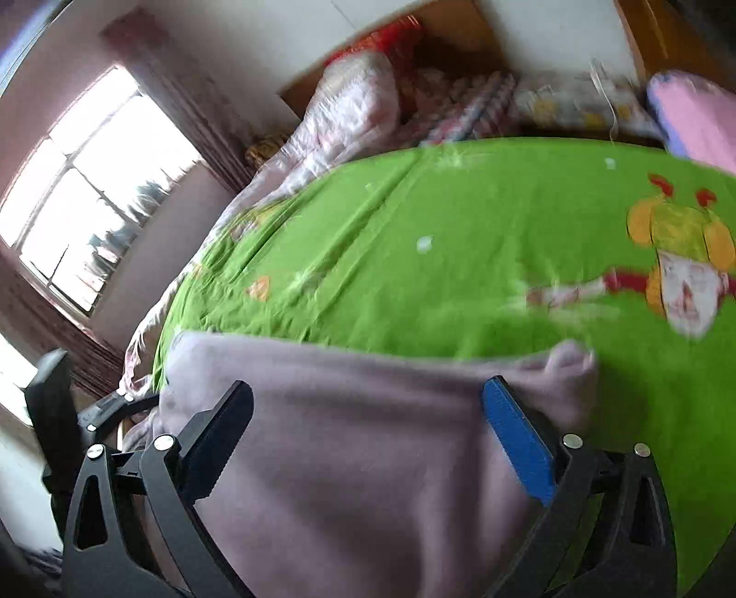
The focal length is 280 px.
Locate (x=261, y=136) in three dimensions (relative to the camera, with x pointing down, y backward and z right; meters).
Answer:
(-1.412, -1.954, -0.911)

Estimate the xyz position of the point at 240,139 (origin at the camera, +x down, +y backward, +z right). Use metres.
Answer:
(-1.347, -1.851, -1.051)

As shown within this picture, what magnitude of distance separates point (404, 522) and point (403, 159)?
0.357 meters

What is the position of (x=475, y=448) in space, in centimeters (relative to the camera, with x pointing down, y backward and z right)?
(5.9, -10.2, 4.3)

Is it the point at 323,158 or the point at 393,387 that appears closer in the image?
the point at 393,387

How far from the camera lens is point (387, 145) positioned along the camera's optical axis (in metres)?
0.838

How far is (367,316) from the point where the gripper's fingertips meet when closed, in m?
0.082

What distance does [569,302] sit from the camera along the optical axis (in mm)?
126

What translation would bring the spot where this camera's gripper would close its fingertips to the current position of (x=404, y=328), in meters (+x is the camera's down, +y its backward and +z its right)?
(-0.022, -0.052, 0.020)

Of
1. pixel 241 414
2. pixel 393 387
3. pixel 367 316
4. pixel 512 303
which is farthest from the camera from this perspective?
pixel 367 316

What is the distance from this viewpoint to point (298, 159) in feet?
4.093

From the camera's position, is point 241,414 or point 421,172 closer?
point 241,414

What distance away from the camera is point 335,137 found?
93.3cm

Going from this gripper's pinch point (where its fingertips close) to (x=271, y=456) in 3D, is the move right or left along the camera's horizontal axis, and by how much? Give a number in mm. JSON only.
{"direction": "left", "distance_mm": 50}

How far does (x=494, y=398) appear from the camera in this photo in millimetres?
98

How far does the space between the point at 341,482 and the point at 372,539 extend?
0.099 feet

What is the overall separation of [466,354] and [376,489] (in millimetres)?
84

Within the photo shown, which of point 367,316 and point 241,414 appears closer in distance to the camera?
point 241,414

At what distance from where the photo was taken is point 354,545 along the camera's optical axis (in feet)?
0.292

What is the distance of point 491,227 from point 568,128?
2.931 feet

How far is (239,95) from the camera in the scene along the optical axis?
5.476 feet

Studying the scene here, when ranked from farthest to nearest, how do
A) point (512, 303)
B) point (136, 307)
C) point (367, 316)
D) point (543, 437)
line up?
point (136, 307), point (367, 316), point (512, 303), point (543, 437)

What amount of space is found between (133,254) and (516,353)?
91.80 inches

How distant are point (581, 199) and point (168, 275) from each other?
2308 mm

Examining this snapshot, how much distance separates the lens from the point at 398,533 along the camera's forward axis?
0.090 metres

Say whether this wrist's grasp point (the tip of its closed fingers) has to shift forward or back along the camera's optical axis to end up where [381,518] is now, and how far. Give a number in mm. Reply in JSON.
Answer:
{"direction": "back", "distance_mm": 34}

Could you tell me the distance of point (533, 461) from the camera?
64mm
